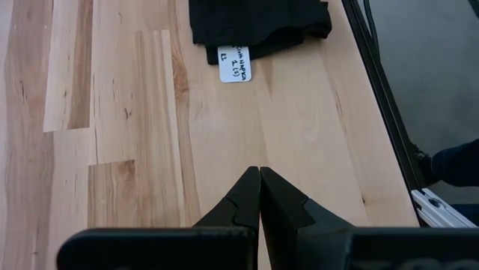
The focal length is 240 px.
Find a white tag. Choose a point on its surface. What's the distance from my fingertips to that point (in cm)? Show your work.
Where the fingertips would meet: pixel (263, 179), depth ≈ 11.0 cm
White tag: pixel (233, 55), depth ≈ 27.5 cm
Ahead = object depth - fingertip depth = 27.5 - 11.0 = 16.5 cm
Right of the fingertips ≈ -1.8 cm
Down from the fingertips ≈ -11.2 cm
Total distance = √(ahead² + right² + down²) = √(16.5² + (-1.8)² + (-11.2)²) = 20.0 cm
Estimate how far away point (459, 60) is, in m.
1.36
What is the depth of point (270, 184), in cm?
8.5
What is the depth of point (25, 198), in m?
0.22
